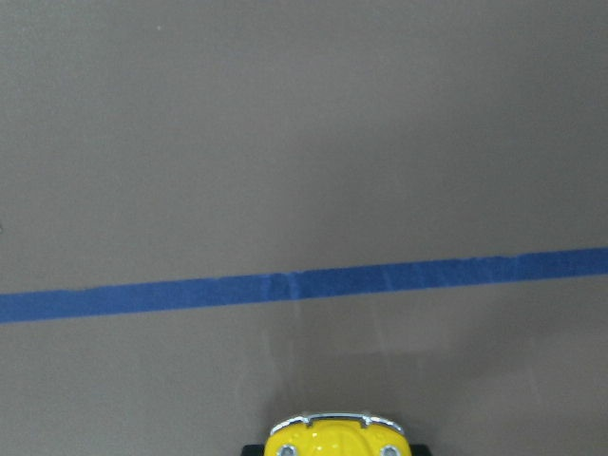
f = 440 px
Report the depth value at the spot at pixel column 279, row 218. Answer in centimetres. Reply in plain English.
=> The spot at pixel column 279, row 218 is at a depth of 15.8 cm.
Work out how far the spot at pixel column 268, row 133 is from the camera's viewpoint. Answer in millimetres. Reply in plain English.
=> Along the camera's viewing axis, the spot at pixel column 268, row 133 is 156 mm out.
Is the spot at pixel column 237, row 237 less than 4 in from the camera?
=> no
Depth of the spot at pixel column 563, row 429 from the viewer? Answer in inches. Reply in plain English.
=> Looking through the camera, the spot at pixel column 563, row 429 is about 6.6 in away.
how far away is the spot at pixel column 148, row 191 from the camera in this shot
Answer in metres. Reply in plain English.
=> The estimated depth of the spot at pixel column 148, row 191 from the camera is 0.154 m.
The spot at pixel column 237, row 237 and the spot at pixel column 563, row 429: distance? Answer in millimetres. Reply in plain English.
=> The straight-line distance between the spot at pixel column 237, row 237 and the spot at pixel column 563, row 429 is 144 mm.
